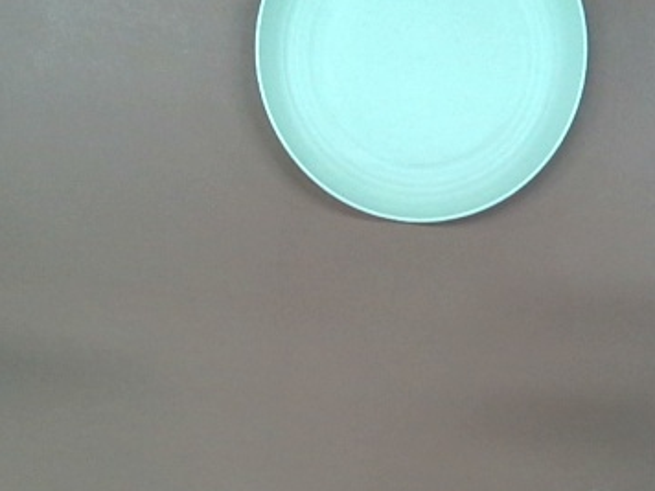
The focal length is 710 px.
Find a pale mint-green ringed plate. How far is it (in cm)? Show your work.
Location: (422, 34)
Endpoints: (256, 47), (586, 47)
Size in the image = 586 - 256 = 330 px
Real size ≈ 22.4 cm
Distance from the camera = focal length × real size / size in the image = 710 × 22.4 / 330 = 48.2 cm
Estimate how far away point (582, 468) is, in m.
0.585
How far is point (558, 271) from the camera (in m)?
0.543
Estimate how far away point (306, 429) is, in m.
0.573
